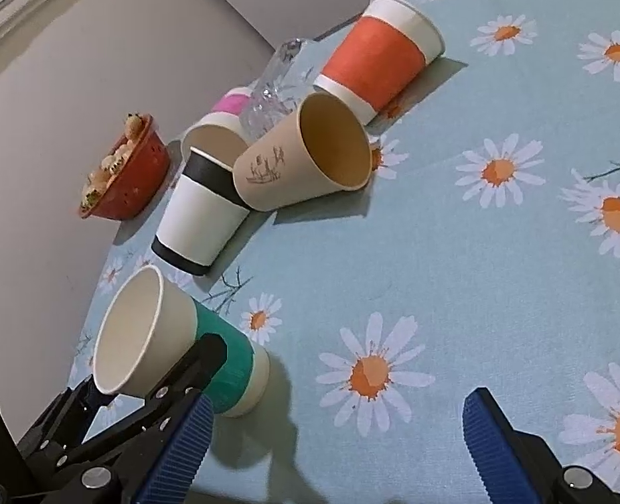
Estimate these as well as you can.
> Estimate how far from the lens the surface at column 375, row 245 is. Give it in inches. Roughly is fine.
10in.
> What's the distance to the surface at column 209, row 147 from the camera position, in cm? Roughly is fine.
37cm.
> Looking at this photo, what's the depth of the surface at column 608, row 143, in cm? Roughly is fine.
17cm.
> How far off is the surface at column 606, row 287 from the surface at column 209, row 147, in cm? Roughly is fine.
34cm.
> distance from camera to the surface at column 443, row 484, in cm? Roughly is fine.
15cm.
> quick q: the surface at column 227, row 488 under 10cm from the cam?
Nope.
